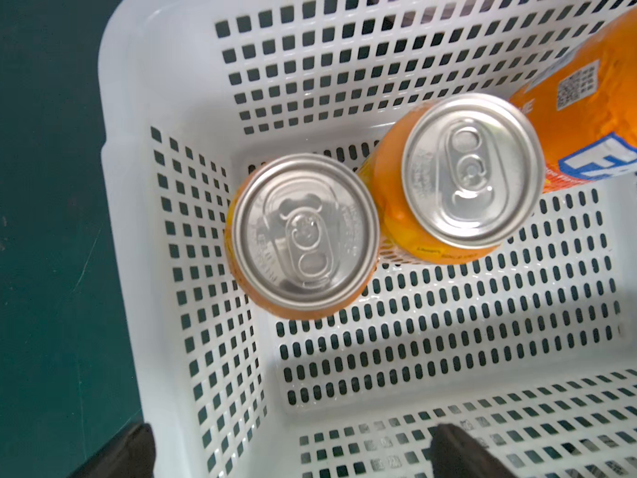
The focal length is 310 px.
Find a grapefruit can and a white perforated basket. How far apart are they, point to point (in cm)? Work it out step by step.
Grapefruit can: at (302, 231), depth: about 11.5 cm
White perforated basket: at (565, 346), depth: about 22.8 cm
Gap in the image plane: about 20.9 cm
Depth gap = 22.8 - 11.5 = 11.3 cm
Total distance = sqrt(gap in the image plane^2 + depth gap^2) = sqrt(20.9^2 + 11.3^2) = 23.8 cm
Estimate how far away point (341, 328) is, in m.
0.229
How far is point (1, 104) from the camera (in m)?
0.235
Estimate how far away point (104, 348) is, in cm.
23.3
